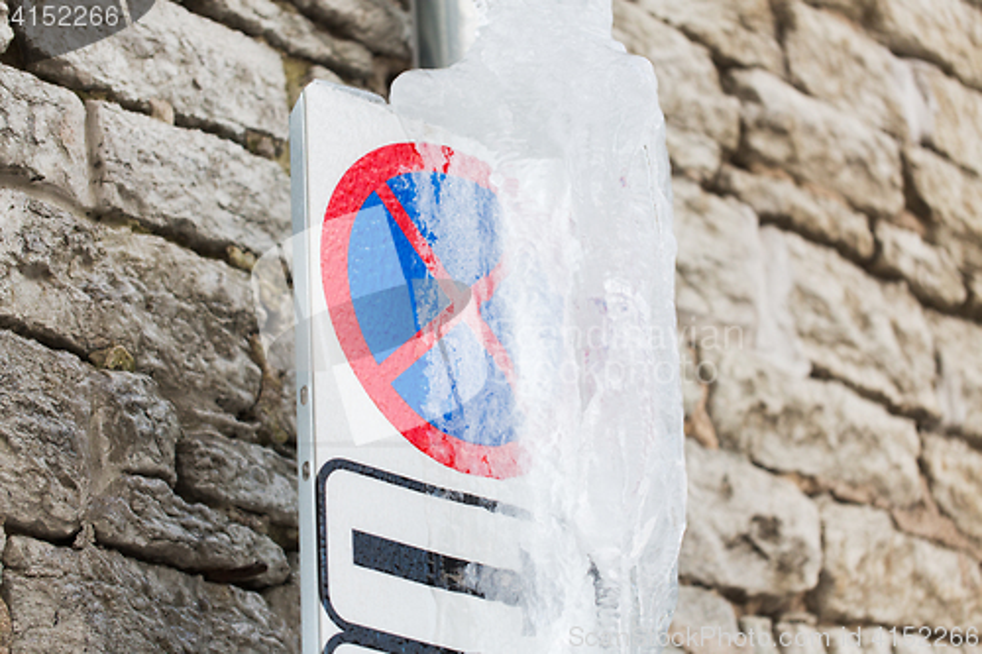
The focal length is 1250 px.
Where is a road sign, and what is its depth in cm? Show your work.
Pixel: (401, 389)
Edges: (374, 99), (425, 649)
Apparent span = √((425 - 374)² + (649 - 99)²) = 552 px
Actual span ≈ 78.0 cm
Distance from the camera = focal length · actual span / apparent span = 1250 · 78.0 / 552 = 176.6 cm
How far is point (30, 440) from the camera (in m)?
1.69
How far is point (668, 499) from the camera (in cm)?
185.1
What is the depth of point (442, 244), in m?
1.86
